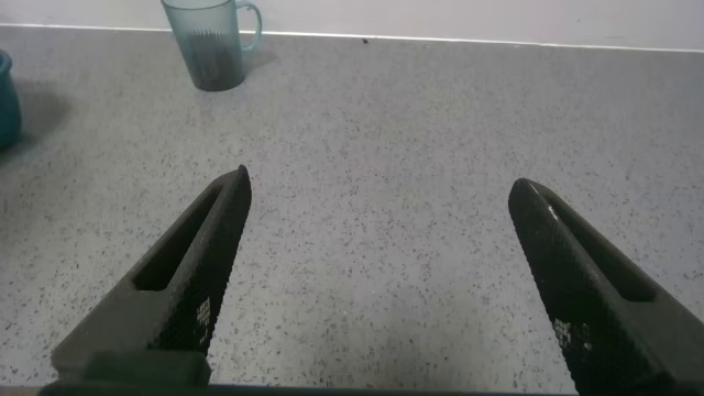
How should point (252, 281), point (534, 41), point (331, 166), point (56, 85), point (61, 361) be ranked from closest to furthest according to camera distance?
point (61, 361) < point (252, 281) < point (331, 166) < point (56, 85) < point (534, 41)

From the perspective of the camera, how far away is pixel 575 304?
3.43 inches

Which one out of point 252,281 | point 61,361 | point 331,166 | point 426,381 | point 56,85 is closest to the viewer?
point 61,361

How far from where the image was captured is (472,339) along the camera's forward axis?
264 mm

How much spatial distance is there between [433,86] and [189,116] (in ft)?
1.103

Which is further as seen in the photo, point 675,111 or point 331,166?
point 675,111

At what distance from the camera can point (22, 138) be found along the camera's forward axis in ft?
1.341

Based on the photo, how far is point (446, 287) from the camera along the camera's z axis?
293 mm

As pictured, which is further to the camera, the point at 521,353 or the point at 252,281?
the point at 252,281

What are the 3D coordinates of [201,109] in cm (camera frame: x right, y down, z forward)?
(-19.0, -11.9, 45.9)

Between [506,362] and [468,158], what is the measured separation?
22.5 centimetres

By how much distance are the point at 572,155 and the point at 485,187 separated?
0.432 feet

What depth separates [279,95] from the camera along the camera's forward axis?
1.600 feet

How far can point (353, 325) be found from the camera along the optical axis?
0.884ft

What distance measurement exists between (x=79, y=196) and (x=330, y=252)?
25.8 centimetres

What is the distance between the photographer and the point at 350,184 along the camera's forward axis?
37.2 centimetres

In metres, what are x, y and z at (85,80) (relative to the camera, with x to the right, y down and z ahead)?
(-0.373, -0.171, 0.499)

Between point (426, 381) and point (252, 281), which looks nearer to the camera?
point (426, 381)

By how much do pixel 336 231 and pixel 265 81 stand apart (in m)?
0.292

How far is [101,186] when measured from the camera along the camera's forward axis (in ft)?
1.184

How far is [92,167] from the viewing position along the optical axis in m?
0.380

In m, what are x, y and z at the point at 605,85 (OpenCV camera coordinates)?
(0.389, -0.178, 0.537)

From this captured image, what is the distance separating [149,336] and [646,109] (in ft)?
2.102
